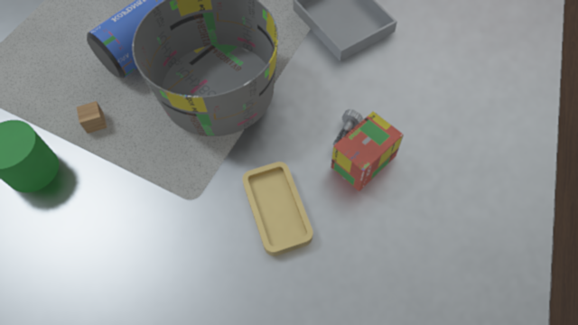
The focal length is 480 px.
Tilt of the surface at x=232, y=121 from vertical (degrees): 6
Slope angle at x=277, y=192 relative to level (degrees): 0
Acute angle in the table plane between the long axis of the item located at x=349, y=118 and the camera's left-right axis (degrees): 61
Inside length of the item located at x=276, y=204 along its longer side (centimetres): 9
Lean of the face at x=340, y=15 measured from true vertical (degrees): 90
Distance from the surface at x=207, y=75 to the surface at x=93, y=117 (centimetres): 15
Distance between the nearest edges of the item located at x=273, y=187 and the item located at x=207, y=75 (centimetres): 6
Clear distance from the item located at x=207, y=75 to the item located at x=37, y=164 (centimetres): 13
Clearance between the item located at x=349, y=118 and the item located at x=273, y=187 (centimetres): 6
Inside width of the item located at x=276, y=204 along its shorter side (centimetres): 4
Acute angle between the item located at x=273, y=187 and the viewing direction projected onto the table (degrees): 17
